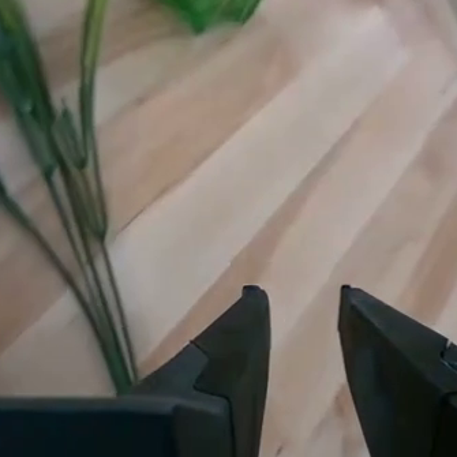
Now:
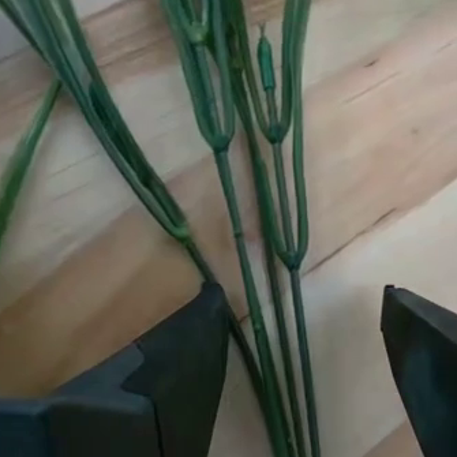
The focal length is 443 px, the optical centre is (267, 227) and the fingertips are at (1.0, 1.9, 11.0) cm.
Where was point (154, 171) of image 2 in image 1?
[6, 187]
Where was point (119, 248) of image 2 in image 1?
out of view
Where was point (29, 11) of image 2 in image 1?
out of view
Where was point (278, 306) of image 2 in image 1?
[95, 264]
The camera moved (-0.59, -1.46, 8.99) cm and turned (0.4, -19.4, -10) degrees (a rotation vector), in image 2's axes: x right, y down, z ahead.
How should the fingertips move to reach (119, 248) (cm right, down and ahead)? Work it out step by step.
Same point in image 1: out of view, so can't triangulate
Depth by eye: about 10.6 cm
Right of the camera = (x - centre x) * depth / focal length = (119 - 267) * 10.6 / 443 = -3.5 cm
Down from the camera = (y - centre y) * depth / focal length = (248 - 227) * 10.6 / 443 = 0.5 cm
From the fingertips = (right, down, depth) - fingertips = (-3.5, 0.5, 10.6) - (1.0, 1.9, 11.0) = (-4.5, -1.4, -0.4) cm
Would closing now pinch that exact spot? maybe
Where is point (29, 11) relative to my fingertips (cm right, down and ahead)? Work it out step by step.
Same point in image 1: out of view, so can't triangulate
Depth by eye: about 10.5 cm
Right of the camera = (x - centre x) * depth / focal length = (29 - 267) * 10.5 / 443 = -5.6 cm
Down from the camera = (y - centre y) * depth / focal length = (11 - 227) * 10.5 / 443 = -5.1 cm
From the fingertips = (right, down, depth) - fingertips = (-5.6, -5.1, 10.5) - (1.0, 1.9, 11.0) = (-6.6, -7.0, -0.5) cm
Would closing now pinch that exact spot? no
